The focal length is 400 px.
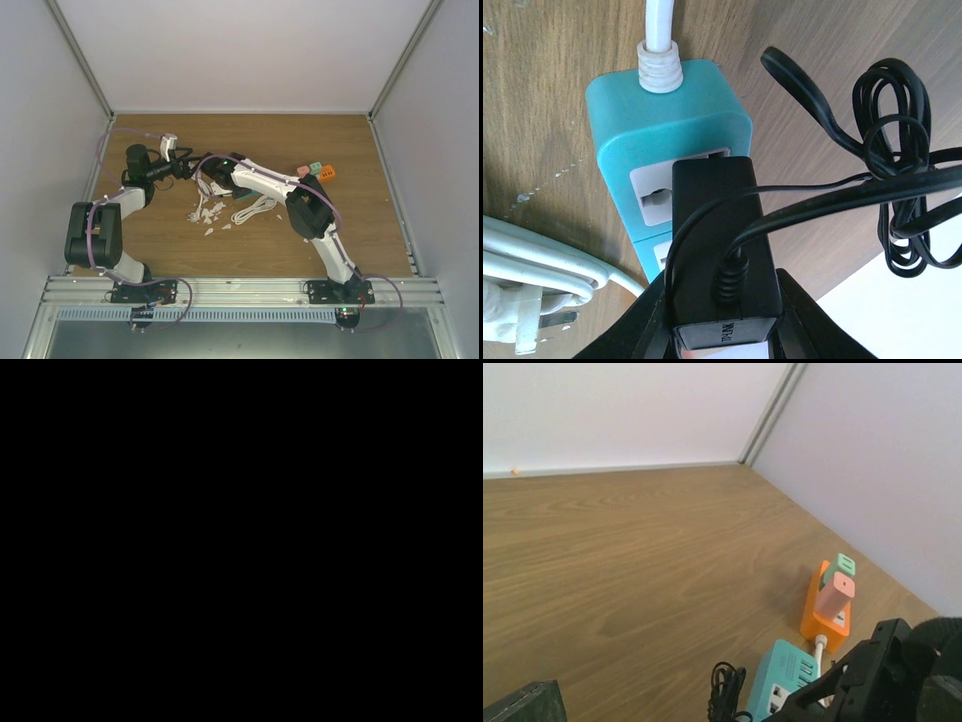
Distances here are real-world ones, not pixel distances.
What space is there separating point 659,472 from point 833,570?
0.317m

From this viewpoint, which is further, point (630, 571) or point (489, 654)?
point (630, 571)

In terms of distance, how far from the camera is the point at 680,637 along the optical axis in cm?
37.0

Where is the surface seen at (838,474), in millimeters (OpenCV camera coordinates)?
(238, -138, 803)

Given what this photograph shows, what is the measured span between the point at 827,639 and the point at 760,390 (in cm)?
53.7

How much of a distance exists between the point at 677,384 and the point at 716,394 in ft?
0.336

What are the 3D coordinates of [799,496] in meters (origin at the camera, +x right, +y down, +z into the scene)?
(0.168, -0.099, 0.863)

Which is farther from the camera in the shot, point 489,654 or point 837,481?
point 837,481

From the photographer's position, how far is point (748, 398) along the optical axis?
776mm

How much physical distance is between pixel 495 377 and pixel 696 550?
0.276 metres

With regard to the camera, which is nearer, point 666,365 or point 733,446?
point 666,365

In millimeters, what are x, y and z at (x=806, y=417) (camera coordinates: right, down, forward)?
(175, -258, 822)

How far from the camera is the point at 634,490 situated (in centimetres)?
55.3

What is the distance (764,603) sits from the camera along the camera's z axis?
0.475m

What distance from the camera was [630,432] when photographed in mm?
598

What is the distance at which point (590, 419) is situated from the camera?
0.528 m

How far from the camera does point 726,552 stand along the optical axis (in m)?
0.530

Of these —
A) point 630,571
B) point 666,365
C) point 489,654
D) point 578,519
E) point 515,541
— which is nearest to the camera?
point 489,654

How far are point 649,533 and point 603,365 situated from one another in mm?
210

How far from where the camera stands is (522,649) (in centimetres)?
29.0

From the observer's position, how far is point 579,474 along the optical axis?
520 mm

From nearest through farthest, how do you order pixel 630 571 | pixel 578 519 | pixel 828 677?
pixel 828 677 → pixel 630 571 → pixel 578 519

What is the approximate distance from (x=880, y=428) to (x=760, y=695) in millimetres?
611
